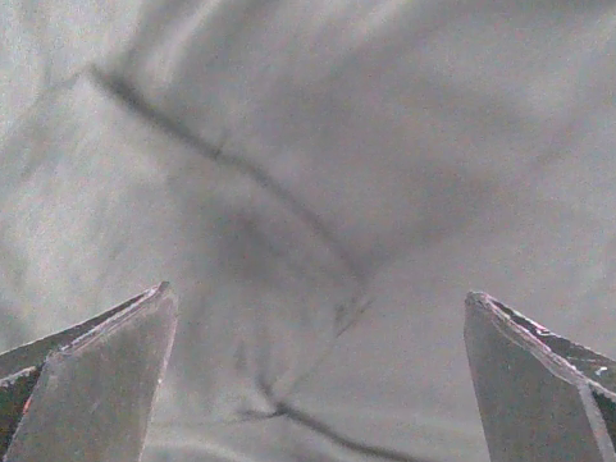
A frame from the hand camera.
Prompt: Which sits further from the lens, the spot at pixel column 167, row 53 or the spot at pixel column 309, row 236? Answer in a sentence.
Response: Between the spot at pixel column 309, row 236 and the spot at pixel column 167, row 53, the object deeper in the scene is the spot at pixel column 309, row 236.

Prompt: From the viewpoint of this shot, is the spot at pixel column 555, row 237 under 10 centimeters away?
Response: No.

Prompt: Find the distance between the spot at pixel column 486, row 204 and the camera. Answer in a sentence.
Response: The spot at pixel column 486, row 204 sits 21.2 centimeters from the camera.

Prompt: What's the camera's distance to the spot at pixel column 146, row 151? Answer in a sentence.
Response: The spot at pixel column 146, row 151 sits 18.7 centimeters from the camera.

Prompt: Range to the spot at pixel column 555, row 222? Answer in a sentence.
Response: The distance from the camera to the spot at pixel column 555, row 222 comes out to 22.0 centimeters.

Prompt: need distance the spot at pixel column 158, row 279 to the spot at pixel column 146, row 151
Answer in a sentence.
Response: The distance of the spot at pixel column 158, row 279 from the spot at pixel column 146, row 151 is about 5.2 centimeters.

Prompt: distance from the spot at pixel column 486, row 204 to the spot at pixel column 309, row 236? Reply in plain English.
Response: Straight-line distance, the spot at pixel column 486, row 204 to the spot at pixel column 309, row 236: 7.8 centimeters.

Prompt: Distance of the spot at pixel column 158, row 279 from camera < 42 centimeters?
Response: Yes.

